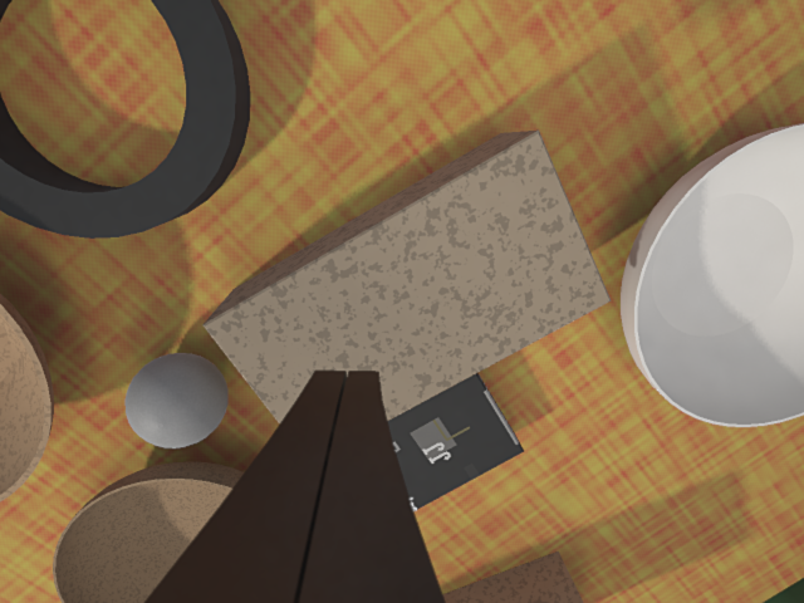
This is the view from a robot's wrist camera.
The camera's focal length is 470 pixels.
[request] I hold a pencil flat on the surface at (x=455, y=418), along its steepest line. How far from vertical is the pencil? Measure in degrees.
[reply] 90
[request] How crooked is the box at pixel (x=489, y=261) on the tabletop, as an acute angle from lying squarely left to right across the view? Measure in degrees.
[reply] 29
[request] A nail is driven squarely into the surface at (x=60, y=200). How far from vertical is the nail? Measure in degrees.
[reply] 0
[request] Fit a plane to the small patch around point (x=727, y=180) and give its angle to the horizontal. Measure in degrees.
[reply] 29
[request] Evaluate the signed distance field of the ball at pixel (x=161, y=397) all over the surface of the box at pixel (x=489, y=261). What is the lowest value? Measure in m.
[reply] 0.021
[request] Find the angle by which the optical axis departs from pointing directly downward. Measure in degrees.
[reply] 19
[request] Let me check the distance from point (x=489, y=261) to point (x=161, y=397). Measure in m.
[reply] 0.135
